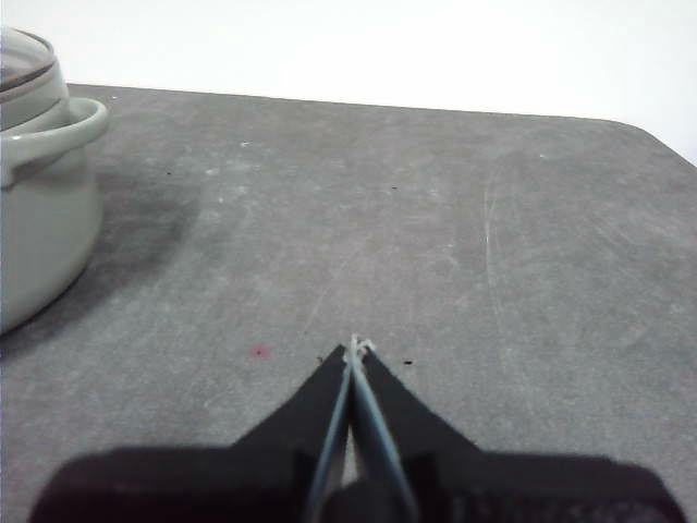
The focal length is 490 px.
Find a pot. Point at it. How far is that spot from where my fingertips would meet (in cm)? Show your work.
Where the fingertips would meet: pixel (356, 354), depth: about 13.4 cm
Pot: pixel (37, 206), depth: about 26.1 cm
Ahead = object depth - fingertip depth = 26.1 - 13.4 = 12.7 cm
Right of the fingertips: about -16.9 cm
Down from the fingertips: about -5.4 cm
Distance = sqrt(ahead^2 + right^2 + down^2) = sqrt(12.7^2 + (-16.9)^2 + (-5.4)^2) = 21.8 cm
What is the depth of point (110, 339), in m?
0.294
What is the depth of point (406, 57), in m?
0.679
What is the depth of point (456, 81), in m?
0.693
